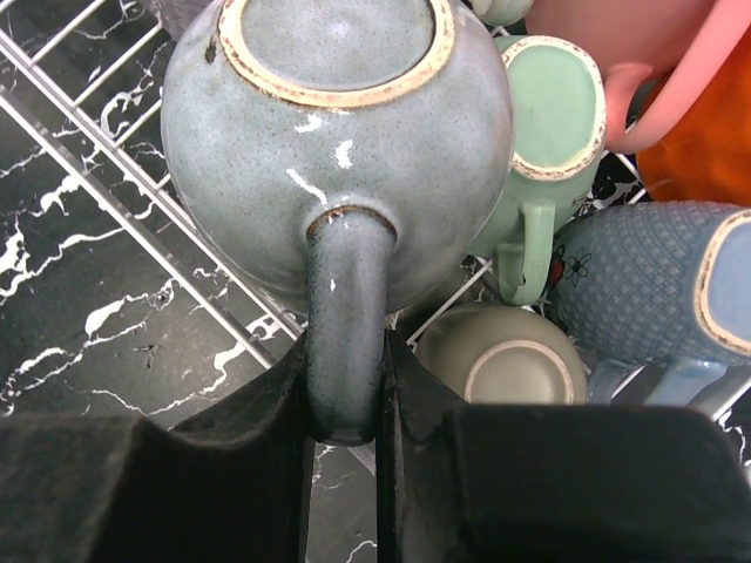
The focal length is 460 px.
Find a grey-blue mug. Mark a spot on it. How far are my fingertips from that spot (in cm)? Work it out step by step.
Where the fingertips would meet: at (351, 337), depth ≈ 14.9 cm
Grey-blue mug: at (339, 128), depth ≈ 9.1 cm
Forward = object depth - fingertip depth = 9.1 - 14.9 = -5.8 cm
Right of the fingertips ≈ 0.1 cm
Down from the fingertips ≈ -4.8 cm
Straight-line distance = √(forward² + right² + down²) = √((-5.8)² + 0.1² + (-4.8)²) = 7.5 cm
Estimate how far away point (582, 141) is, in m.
0.157
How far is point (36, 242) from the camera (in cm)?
25.0
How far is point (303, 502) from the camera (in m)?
0.089
